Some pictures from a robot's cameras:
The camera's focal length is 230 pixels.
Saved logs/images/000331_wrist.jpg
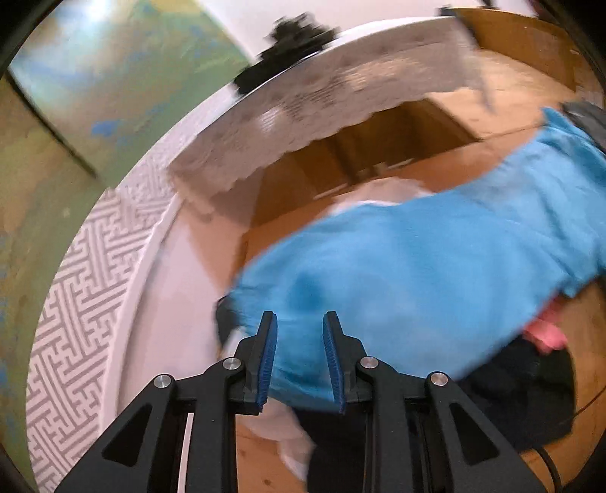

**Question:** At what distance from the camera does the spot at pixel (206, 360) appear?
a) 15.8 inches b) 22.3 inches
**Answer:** a) 15.8 inches

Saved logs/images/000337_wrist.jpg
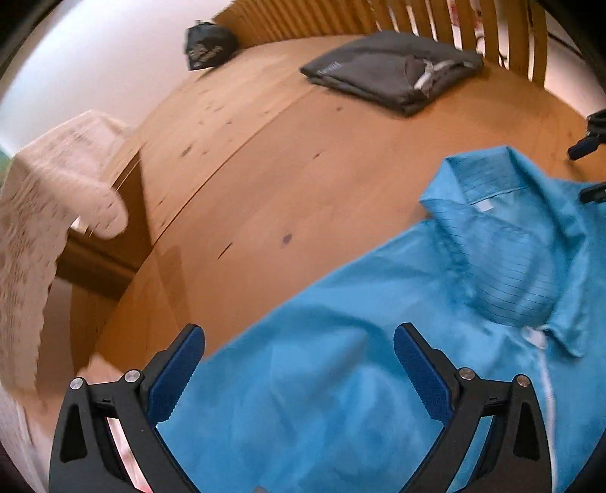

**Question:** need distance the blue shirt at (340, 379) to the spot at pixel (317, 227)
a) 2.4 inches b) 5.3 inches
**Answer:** b) 5.3 inches

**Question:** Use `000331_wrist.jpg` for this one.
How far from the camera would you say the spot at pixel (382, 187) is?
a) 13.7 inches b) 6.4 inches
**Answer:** a) 13.7 inches

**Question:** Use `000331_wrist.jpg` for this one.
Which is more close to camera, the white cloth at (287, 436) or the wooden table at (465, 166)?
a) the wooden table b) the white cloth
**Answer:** b) the white cloth

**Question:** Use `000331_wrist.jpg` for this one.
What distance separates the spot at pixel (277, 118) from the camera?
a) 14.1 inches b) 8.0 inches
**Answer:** a) 14.1 inches

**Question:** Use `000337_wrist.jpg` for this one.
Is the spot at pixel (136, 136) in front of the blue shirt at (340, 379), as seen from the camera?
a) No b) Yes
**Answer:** a) No

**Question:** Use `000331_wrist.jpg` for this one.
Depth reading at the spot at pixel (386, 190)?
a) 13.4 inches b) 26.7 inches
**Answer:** a) 13.4 inches

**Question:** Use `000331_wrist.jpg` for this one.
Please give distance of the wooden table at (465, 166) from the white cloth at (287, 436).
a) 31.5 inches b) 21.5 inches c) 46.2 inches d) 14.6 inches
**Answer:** b) 21.5 inches

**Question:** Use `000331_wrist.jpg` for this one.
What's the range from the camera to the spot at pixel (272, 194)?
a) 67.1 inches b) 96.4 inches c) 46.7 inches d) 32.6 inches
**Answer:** d) 32.6 inches

